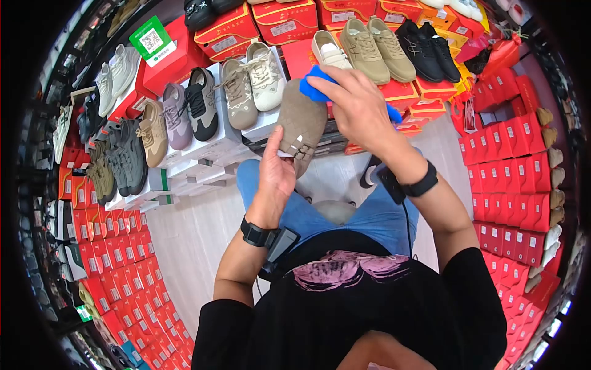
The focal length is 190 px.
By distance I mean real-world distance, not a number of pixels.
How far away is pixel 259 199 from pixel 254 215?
0.093 feet

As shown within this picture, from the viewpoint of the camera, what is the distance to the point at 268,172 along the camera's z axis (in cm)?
31.2

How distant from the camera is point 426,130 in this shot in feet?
3.187

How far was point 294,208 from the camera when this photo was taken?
48.0 cm

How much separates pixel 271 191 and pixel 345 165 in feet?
2.404

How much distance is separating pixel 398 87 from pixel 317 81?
0.385 meters

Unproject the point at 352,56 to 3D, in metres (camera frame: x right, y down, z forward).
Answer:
(0.139, -0.379, 0.426)

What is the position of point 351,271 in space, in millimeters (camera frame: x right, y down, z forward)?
(66, 113, 241)

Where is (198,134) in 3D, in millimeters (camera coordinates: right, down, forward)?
(-270, -142, 418)

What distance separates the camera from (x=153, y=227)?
3.509 feet

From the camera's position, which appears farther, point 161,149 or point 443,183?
point 161,149

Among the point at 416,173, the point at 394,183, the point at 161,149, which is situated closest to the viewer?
the point at 416,173

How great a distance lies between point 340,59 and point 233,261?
0.521 m

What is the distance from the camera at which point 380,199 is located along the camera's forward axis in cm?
49.2

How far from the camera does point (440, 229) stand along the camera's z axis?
25.7 cm

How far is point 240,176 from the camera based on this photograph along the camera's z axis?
1.915 ft

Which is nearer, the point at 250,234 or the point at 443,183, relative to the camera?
the point at 443,183

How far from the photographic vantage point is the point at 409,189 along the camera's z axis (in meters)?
0.258

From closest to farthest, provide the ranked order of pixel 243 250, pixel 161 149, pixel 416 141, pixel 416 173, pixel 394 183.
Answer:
pixel 416 173
pixel 394 183
pixel 243 250
pixel 161 149
pixel 416 141

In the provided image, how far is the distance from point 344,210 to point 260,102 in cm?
37.7

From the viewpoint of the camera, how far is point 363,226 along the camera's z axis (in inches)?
16.75

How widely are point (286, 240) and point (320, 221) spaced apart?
181 millimetres

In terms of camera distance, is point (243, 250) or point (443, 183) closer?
point (443, 183)
